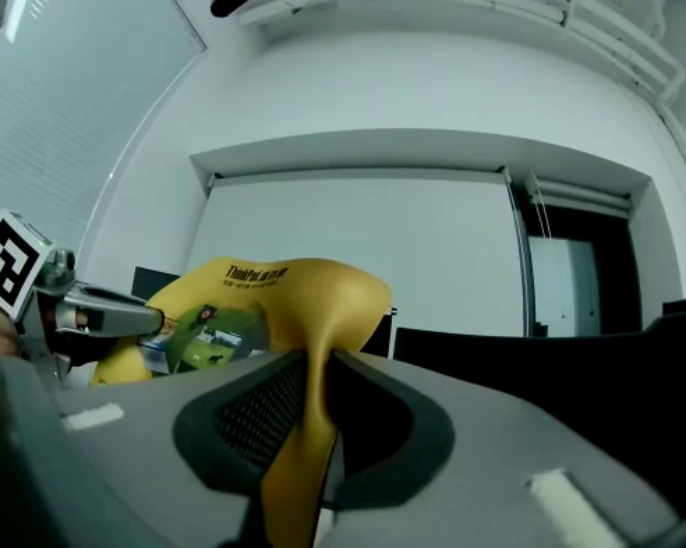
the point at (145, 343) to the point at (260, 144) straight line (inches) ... 31
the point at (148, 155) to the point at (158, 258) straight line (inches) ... 17
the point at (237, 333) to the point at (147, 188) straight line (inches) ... 34
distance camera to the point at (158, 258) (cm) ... 67
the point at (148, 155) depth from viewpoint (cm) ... 54
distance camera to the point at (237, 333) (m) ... 0.15
